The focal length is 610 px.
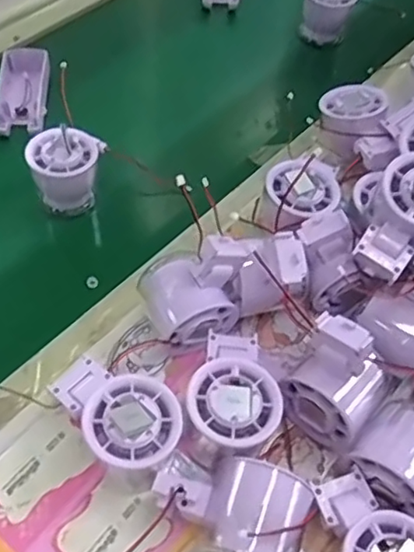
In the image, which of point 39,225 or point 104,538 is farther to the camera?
point 39,225

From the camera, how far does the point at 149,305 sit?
0.433 metres

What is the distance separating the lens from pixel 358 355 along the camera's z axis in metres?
0.370

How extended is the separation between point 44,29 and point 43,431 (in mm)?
491

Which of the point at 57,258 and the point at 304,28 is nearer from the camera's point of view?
the point at 57,258

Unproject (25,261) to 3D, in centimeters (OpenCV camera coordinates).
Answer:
(-16.9, -1.3, 56.3)

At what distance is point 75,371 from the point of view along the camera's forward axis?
15.68 inches

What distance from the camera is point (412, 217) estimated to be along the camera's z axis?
0.416m

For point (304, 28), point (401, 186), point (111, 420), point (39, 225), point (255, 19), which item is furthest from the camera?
point (255, 19)

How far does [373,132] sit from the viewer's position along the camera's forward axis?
0.528 m

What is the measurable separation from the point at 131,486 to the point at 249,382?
3.98 inches

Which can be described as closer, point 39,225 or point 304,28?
point 39,225

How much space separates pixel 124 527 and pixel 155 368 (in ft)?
0.365

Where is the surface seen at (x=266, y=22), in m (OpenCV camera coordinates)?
(0.156, -0.669, 1.624)

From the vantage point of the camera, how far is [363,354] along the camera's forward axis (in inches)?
14.49

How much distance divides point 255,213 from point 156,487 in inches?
9.76

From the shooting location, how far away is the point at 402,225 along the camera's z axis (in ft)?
1.382

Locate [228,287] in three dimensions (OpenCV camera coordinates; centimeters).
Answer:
(1.6, 0.8, 45.1)

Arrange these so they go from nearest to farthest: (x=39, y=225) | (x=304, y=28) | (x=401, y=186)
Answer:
1. (x=401, y=186)
2. (x=39, y=225)
3. (x=304, y=28)

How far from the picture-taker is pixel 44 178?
50.3cm

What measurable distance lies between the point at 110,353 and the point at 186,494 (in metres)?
0.125

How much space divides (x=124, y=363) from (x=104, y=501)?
9.7 centimetres

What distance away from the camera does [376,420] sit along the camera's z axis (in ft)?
1.386
